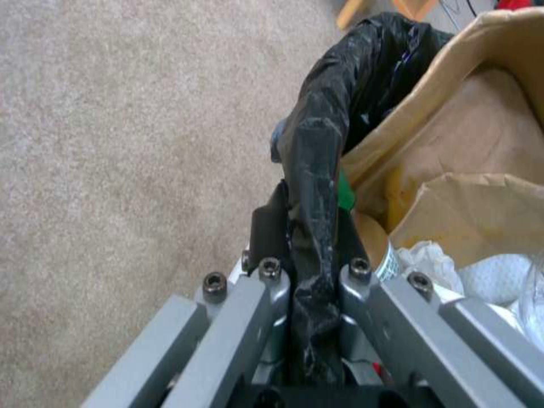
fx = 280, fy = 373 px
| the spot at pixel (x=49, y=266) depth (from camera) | 0.334 m |
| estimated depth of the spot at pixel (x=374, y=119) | 0.152 m |
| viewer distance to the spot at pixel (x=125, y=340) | 0.353 m |
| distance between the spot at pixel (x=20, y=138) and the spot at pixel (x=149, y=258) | 0.198 m |
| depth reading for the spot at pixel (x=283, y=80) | 0.632 m |
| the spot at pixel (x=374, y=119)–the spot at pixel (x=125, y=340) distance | 0.358 m |
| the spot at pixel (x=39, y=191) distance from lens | 0.349 m |
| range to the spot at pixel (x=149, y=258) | 0.392 m |
